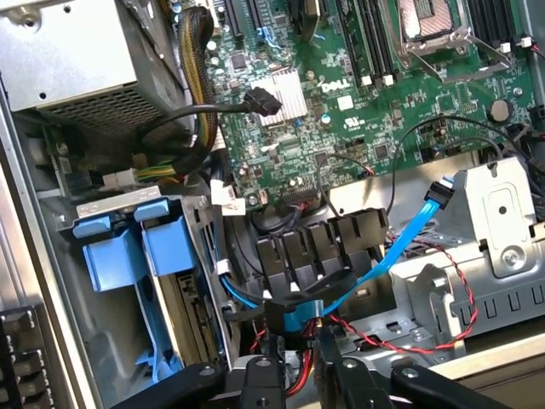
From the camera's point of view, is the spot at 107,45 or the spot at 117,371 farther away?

The spot at 117,371.

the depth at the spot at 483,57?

0.324 m.

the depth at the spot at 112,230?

0.181 m.

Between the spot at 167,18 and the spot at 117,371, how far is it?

0.293 m.

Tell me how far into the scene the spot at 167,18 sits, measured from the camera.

0.305 m.

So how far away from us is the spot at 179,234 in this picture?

0.179 m.

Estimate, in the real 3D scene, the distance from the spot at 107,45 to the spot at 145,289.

0.140 m.

